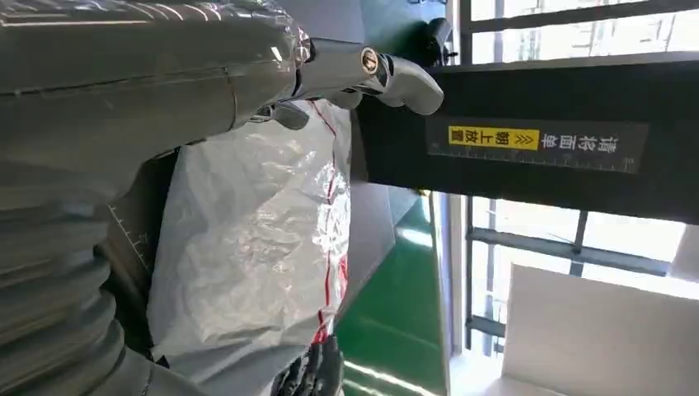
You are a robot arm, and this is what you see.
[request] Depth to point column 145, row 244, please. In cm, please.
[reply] Point column 145, row 244 appears at a camera distance of 21 cm.
